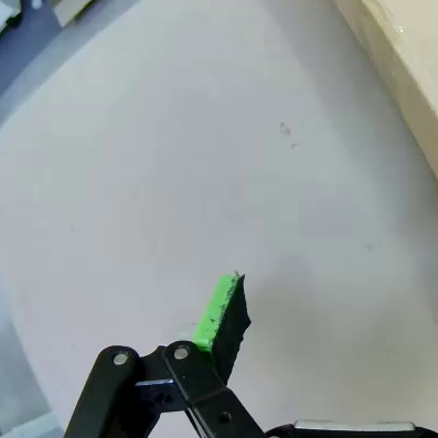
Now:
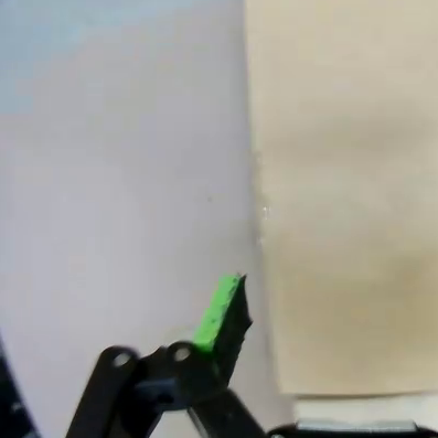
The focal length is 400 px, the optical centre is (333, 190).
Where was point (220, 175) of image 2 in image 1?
[292, 94]
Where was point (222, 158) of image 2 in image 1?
[288, 75]
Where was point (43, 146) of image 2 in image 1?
[68, 157]
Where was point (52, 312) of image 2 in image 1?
hidden
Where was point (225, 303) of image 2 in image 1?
on the gripper
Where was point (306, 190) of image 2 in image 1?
out of view
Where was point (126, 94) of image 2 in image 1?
[155, 59]
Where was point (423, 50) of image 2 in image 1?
out of view
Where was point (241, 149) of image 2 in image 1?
[307, 57]
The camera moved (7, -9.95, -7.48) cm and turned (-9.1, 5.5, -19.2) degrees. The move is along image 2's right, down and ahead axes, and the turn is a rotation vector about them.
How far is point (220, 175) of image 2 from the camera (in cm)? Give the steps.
Same point in image 1: (292, 94)
Lens distortion: small
Corrected for the turn = (292, 94) rotated by (9.1, -5.5, 19.2) degrees = (297, 8)
Disparity in y = 8 - 175 = -167 px
Pixels from centre = 8 - 190 = -182 px
Depth = (focal length * move down - pixels from centre * move ahead) / disparity = (400 * (-9.95) - (-182) * (-7.48)) / (-167) = (-3980 - 1361.36) / (-167) = -5341.36 / (-167) = 32.0 cm
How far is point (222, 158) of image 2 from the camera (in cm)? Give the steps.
Same point in image 1: (288, 75)
Lens distortion: small
Corrected for the turn = (288, 75) rotated by (9.1, -5.5, 19.2) degrees = (300, -14)
Disparity in y = -14 - 158 = -172 px
Pixels from centre = -14 - 190 = -204 px
Depth = (focal length * move down - pixels from centre * move ahead) / disparity = (400 * (-9.95) - (-204) * (-7.48)) / (-172) = (-3980 - 1525.92) / (-172) = -5505.92 / (-172) = 32.0 cm
